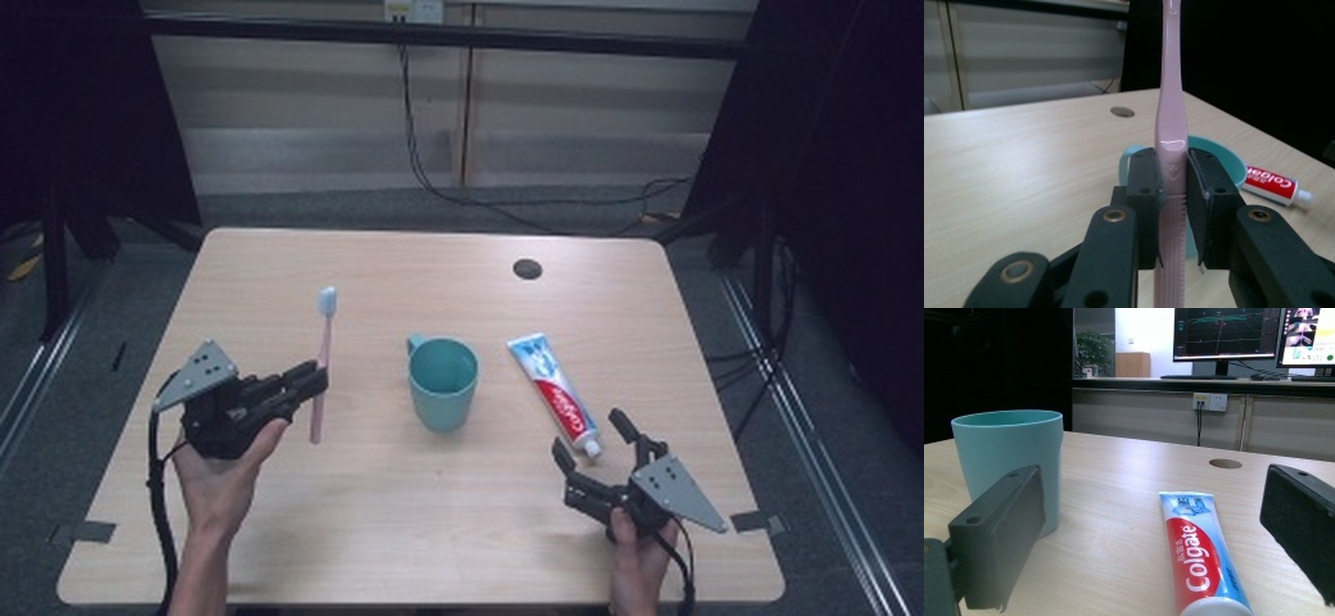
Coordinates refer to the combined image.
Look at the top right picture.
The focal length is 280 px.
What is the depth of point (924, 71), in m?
1.152
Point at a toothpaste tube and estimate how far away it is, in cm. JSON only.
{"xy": [1274, 186], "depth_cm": 38.1}
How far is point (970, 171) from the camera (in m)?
0.323
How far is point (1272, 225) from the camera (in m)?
0.066
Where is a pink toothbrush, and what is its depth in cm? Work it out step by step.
Position in the image: (1171, 128)
Endpoints: (1157, 154), (1186, 154)
Apparent size = 1186 - 1157 = 29 px
Physical size ≈ 1.0 cm
Depth = focal length * physical size / apparent size = 280 * 1.0 / 29 = 9.7 cm
